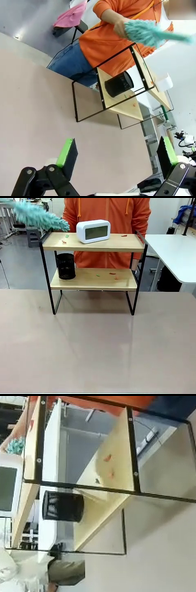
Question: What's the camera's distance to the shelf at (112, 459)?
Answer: Approximately 27.9 in.

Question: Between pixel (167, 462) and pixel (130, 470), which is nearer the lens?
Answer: Pixel (130, 470).

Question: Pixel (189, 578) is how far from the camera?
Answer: Approximately 25.7 in.

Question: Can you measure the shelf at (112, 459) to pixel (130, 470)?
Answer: Approximately 4.2 in.

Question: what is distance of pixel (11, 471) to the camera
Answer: Approximately 27.5 in.

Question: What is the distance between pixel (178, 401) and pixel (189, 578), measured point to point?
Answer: Approximately 20.6 in.

